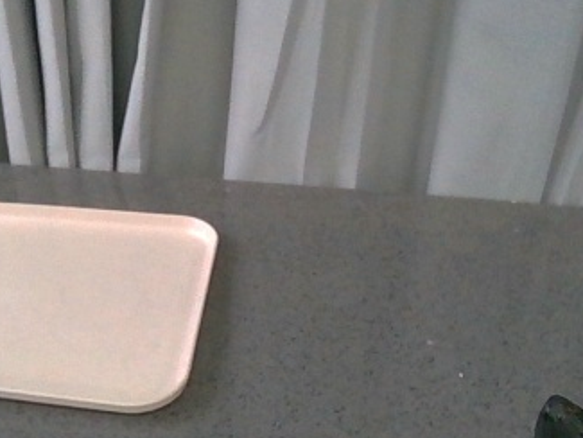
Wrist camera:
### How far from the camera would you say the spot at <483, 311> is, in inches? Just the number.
21.2

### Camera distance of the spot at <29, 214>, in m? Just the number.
0.600

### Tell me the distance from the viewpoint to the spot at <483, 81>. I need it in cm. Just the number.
62.6

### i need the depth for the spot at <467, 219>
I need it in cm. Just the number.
65.7

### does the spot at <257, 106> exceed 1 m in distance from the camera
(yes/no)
No

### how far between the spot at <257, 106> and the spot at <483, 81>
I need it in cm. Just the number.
18.8

